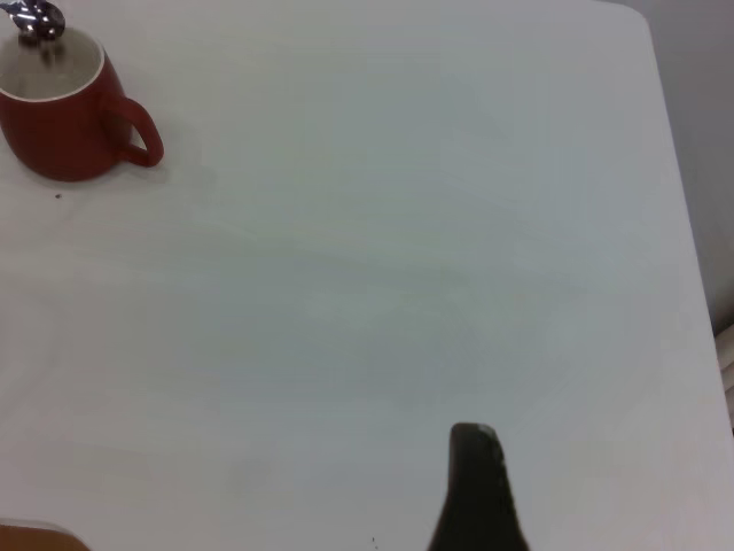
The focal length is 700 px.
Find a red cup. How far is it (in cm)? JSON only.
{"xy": [57, 132], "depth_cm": 48.9}
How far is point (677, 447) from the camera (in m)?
0.474
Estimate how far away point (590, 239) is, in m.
0.554
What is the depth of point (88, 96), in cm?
48.2
